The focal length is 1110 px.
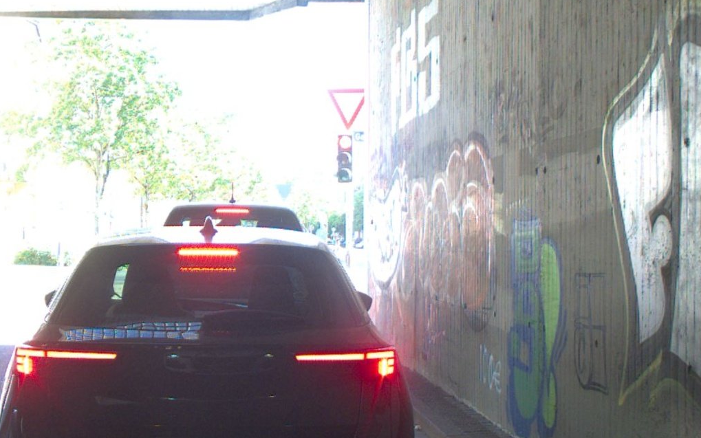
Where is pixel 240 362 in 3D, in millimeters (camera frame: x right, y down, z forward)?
(-420, 522, 4214)

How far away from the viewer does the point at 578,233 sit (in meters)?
6.88

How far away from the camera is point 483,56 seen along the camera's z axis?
9296 mm

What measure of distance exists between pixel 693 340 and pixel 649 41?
5.00 ft

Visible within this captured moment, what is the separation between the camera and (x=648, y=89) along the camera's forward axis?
587 cm

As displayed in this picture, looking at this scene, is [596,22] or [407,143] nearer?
[596,22]

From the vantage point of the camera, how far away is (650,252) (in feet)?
19.0

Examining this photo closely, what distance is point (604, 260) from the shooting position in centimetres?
648

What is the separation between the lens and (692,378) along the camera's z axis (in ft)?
17.4

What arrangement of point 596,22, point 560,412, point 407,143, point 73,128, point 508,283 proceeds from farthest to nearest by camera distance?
1. point 73,128
2. point 407,143
3. point 508,283
4. point 560,412
5. point 596,22

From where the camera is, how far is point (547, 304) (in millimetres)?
7519

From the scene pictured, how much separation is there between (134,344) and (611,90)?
335 cm

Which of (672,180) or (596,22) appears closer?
(672,180)

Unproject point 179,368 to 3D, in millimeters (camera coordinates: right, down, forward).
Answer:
(-651, 543, 4189)

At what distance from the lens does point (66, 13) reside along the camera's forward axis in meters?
17.2

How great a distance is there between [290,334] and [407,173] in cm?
840

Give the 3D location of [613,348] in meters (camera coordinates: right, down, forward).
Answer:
(1.47, 0.69, 6.37)

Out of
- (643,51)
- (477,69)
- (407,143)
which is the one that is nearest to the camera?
(643,51)

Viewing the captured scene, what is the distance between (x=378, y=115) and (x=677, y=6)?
9.65 meters

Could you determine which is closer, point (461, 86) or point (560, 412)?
point (560, 412)

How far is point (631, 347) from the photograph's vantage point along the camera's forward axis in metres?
6.07

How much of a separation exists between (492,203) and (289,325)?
4.87 m

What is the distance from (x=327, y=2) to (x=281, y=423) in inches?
515
